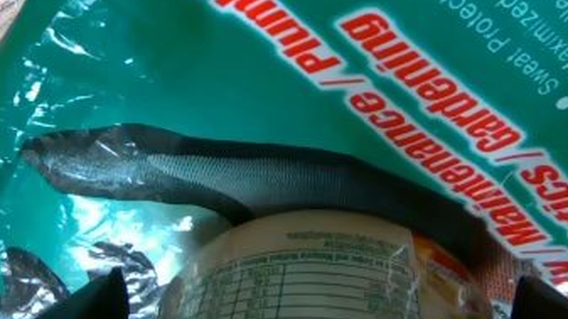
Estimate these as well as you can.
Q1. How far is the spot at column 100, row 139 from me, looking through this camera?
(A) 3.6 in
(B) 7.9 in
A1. A

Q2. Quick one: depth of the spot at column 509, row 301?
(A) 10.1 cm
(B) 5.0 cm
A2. A

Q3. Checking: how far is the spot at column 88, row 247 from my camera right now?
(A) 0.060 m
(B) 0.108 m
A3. B

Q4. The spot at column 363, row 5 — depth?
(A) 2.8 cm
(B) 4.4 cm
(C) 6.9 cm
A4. C

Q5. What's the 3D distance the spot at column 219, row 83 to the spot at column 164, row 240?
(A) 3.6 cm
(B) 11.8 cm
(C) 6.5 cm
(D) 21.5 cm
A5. A

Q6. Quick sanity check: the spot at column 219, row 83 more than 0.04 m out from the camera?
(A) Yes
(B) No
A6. A

